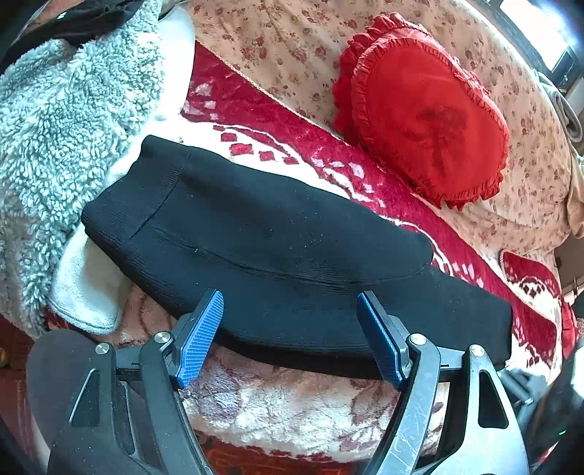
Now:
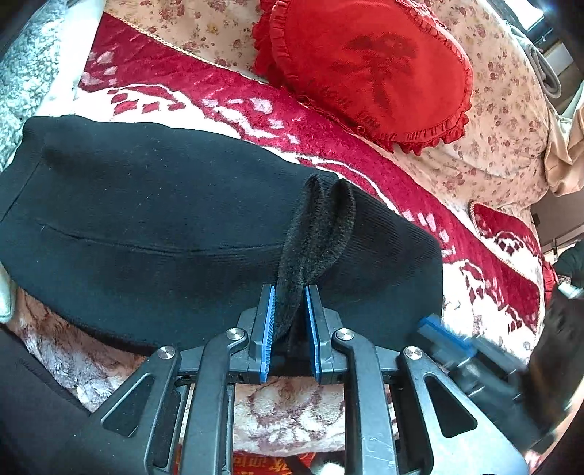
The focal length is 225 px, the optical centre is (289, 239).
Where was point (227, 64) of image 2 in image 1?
[307, 115]
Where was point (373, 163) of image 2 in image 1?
[432, 223]
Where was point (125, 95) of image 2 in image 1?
[234, 136]
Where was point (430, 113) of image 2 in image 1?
[474, 176]
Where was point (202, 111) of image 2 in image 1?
[314, 170]
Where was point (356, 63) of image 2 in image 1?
[422, 133]
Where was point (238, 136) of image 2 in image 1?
[348, 198]
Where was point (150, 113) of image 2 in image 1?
[268, 162]
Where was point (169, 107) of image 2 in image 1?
[284, 159]
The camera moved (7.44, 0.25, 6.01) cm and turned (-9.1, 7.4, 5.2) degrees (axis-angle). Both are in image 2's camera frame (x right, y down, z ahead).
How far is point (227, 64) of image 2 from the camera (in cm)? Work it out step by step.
Same point in image 1: (307, 115)
Lens distortion: too large to triangulate
Depth by eye ~ 31.4 cm
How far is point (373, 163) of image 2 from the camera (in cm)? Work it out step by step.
Same point in image 1: (432, 223)
Lens distortion: too large to triangulate
Depth by eye ~ 26.4 cm
